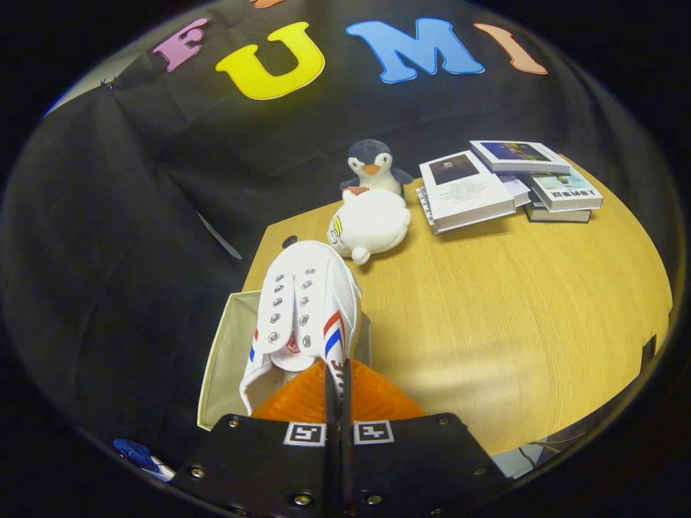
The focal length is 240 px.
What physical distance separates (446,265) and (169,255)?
919 mm

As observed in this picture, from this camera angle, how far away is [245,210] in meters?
0.886

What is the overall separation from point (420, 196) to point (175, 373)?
1.085m

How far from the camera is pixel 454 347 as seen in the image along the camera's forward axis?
0.326m

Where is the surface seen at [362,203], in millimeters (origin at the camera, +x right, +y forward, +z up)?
(35, 478, 133)

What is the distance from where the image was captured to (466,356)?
0.307m

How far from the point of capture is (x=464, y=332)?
0.334m

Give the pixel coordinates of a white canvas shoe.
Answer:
(304,306)

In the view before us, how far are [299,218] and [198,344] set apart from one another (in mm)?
712

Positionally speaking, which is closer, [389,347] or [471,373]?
[471,373]

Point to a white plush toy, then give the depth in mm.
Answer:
(371, 224), 464 mm

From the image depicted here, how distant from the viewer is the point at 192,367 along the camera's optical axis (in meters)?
0.707

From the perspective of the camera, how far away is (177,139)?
1.990 ft

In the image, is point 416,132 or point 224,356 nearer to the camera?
point 224,356

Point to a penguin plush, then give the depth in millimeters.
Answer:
(373, 167), 494 millimeters

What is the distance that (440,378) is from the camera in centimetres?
30.3

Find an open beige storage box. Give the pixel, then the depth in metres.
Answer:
(222,363), 0.279 metres

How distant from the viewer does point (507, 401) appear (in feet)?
0.726

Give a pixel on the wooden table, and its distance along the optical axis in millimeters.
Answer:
[504, 309], 325 millimeters

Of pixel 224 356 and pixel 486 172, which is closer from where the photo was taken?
pixel 224 356

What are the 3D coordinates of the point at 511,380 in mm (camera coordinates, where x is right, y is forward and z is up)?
(254, 243, -205)

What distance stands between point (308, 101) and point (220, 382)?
813 millimetres
